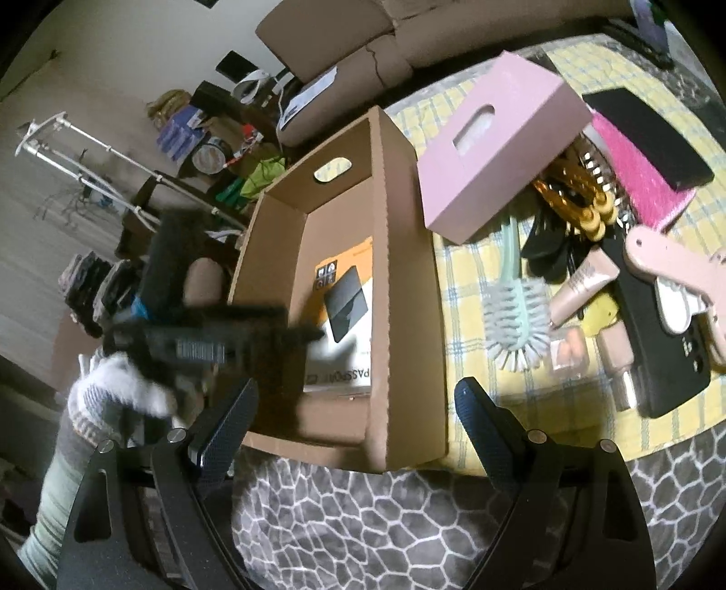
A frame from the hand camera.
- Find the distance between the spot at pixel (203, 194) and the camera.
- 113.9cm.
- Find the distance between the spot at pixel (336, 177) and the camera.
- 39.1cm.
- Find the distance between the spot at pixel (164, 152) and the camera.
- 136.6cm.
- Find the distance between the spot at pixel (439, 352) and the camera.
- 20.8cm.
